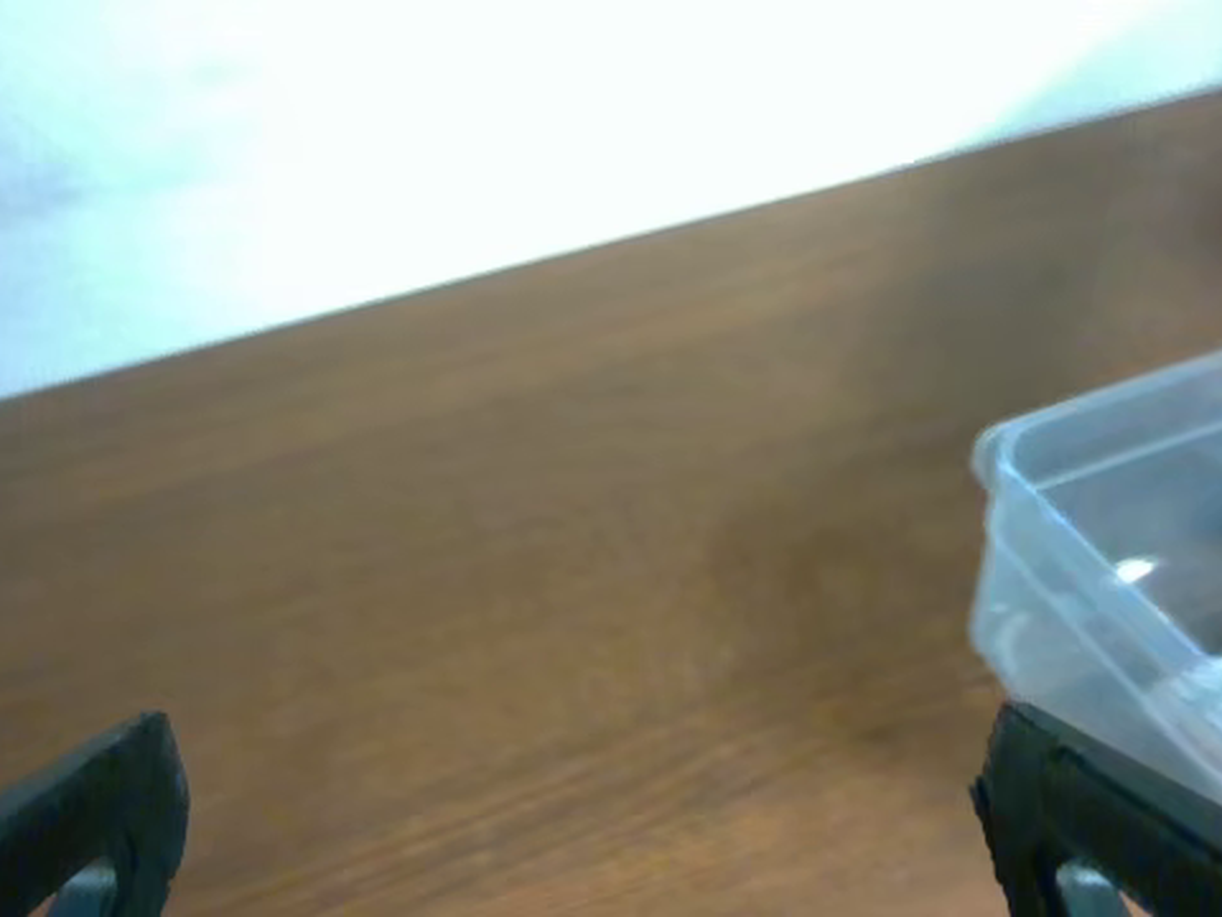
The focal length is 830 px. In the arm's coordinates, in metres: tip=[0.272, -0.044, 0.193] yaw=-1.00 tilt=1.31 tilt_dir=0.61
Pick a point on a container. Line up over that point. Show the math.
Container: at (1174, 485)
Spot straight below the gripper: below the picture
Gap right in the picture ≈ 0.207 m
Gap up in the picture ≈ 0.181 m
Picture right, in the arm's axes = (cos(yaw), sin(yaw)) = (cos(-1.00), sin(-1.00)) = (0.540, -0.841)
Picture up, in the arm's axes = (-sin(yaw), cos(yaw)) = (0.841, 0.540)
Move = gap right * picture right + gap up * picture up = 0.207 * (0.540, -0.841) + 0.181 * (0.841, 0.540) = (0.264, -0.076) m
Goal = tip + move = (0.272, -0.044) + (0.264, -0.076) = (0.536, -0.120) m
Length of the move = sqrt(0.264^2 + (-0.076)^2) = 0.275 m
Lined up before moving (within 0.02 m)? 0.275 >= 0.02, so no
